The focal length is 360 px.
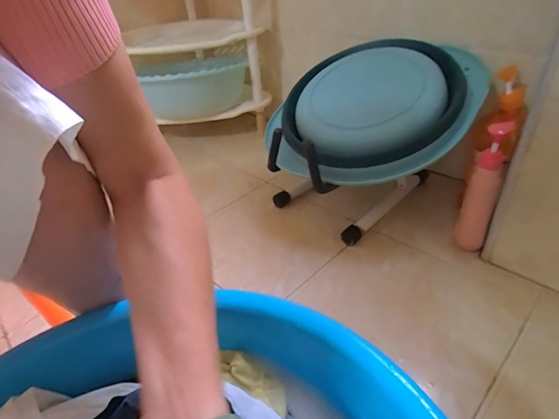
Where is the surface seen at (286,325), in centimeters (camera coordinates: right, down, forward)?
(0.8, 11.9, 36.6)

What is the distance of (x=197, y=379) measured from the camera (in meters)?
0.245

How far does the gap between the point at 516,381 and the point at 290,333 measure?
0.310 metres

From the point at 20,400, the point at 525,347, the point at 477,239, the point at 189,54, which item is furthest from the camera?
the point at 189,54

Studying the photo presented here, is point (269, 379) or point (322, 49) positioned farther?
point (322, 49)

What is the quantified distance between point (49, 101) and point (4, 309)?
0.603m

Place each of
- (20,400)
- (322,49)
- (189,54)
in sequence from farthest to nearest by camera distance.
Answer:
(189,54)
(322,49)
(20,400)

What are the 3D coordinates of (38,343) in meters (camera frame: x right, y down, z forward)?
(-0.247, 0.138, 0.369)

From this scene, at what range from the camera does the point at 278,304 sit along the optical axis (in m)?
0.374

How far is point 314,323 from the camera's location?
1.150 feet

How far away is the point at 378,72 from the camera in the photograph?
0.841 metres

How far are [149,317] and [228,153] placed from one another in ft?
2.639

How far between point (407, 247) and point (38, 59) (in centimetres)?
62.5

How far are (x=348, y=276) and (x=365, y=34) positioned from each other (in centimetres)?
62.4

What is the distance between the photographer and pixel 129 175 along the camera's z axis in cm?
27.8

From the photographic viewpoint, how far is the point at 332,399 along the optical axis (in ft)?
1.190

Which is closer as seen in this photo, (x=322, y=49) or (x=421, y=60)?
(x=421, y=60)

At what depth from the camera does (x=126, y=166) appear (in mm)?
274

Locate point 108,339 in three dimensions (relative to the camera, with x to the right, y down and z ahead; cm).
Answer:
(-18.5, 14.2, 38.9)

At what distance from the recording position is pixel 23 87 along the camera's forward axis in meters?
0.186

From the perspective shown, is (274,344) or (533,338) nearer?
(274,344)

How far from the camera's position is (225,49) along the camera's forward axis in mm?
1166

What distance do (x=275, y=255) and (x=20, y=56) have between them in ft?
1.852
